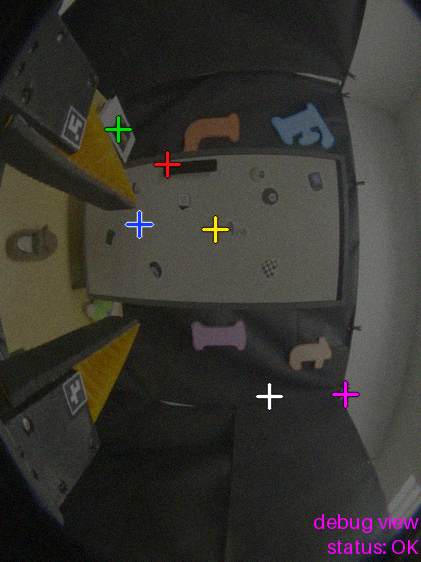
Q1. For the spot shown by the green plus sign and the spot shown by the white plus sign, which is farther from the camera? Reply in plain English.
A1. Probably the spot shown by the white plus sign.

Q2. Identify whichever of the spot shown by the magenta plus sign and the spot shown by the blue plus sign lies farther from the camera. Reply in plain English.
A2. the spot shown by the magenta plus sign

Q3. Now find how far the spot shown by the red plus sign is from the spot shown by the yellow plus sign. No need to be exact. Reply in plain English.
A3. 9 inches or so.

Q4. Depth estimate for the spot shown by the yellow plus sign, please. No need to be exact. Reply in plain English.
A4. The camera is 21 inches from the spot shown by the yellow plus sign.

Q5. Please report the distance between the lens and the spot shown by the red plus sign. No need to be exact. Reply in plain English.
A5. 21 inches.

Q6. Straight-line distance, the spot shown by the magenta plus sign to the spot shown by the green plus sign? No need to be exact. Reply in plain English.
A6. I get 78 inches.

